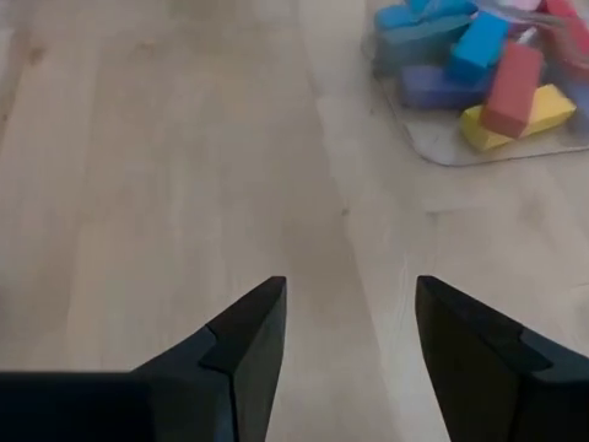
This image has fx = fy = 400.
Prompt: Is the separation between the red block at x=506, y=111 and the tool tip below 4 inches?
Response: No.

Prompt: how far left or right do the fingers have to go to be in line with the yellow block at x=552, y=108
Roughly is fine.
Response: Right 6 inches.

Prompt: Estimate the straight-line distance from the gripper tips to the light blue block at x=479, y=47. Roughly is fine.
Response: 9 inches.

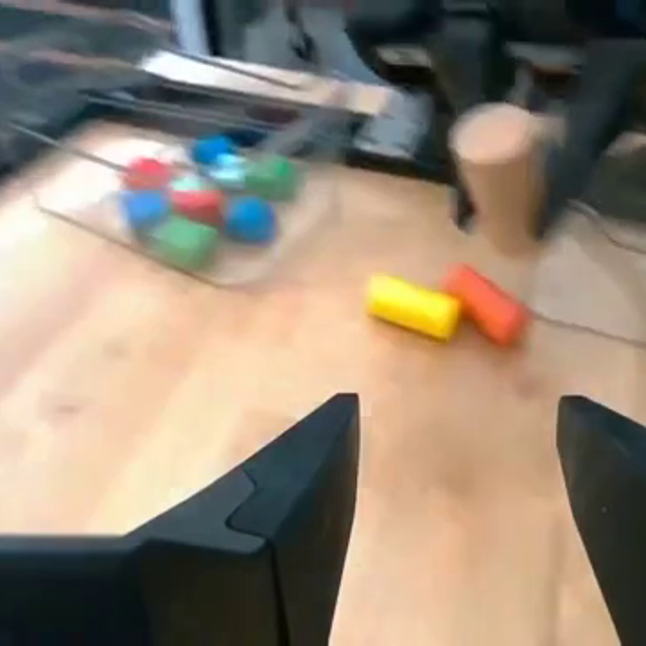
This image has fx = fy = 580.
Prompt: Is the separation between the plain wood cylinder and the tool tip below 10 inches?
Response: Yes.

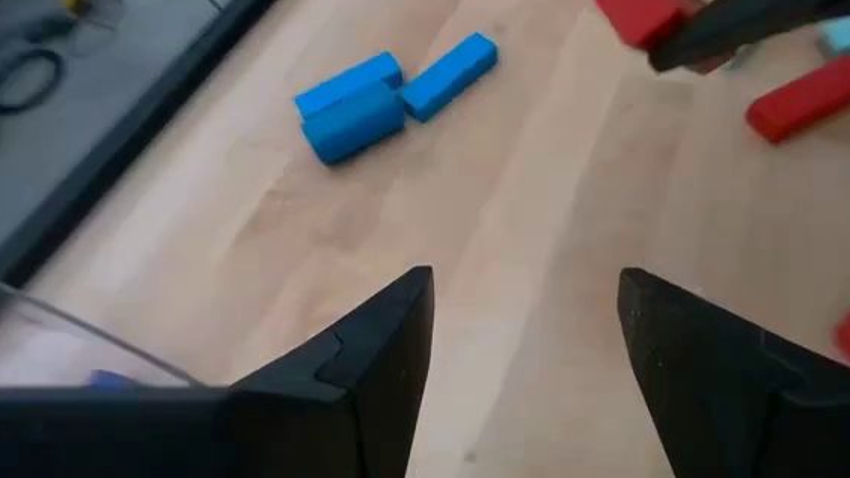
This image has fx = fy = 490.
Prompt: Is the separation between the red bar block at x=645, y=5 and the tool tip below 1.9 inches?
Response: No.

